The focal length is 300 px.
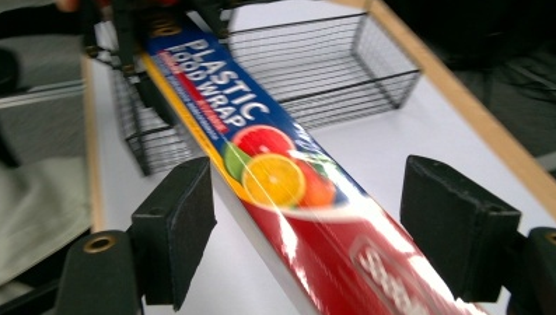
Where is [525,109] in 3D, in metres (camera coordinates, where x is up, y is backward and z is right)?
(0.223, -1.403, 1.162)

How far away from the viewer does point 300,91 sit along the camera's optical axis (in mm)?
461

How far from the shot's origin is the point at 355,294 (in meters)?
0.118

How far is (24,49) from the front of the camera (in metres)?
1.401

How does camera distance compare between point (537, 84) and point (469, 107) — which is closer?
point (469, 107)

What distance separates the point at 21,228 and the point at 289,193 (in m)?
0.324

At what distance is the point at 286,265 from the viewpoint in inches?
5.01

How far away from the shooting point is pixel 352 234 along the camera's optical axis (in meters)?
0.130

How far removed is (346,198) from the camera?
0.456 ft

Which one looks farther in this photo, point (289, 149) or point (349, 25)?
point (349, 25)

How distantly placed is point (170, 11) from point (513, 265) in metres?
0.246

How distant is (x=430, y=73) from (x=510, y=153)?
17.8 centimetres

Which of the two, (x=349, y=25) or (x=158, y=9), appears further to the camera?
(x=349, y=25)

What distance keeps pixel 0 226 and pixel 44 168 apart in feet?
0.432

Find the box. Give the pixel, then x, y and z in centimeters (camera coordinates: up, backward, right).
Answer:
(279, 175), at (-0.9, -14.7, 0.1)

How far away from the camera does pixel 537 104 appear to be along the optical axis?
1.429 metres

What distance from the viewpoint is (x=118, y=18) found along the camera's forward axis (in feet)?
0.597

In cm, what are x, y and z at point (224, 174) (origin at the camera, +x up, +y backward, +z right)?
(-0.8, -15.2, -2.7)
